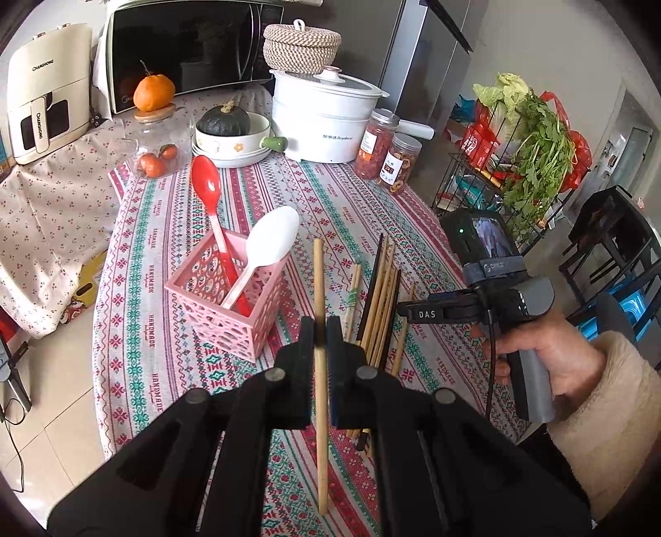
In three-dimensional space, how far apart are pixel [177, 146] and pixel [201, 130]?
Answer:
It comes to 3.5in.
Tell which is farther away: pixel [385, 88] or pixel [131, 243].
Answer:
Pixel [385, 88] sits farther back.
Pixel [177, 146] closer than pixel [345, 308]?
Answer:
No
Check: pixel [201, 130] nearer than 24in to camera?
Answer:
Yes
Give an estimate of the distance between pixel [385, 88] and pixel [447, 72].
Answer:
I get 17.9in.
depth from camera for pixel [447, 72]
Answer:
I'd estimate 28.3in.
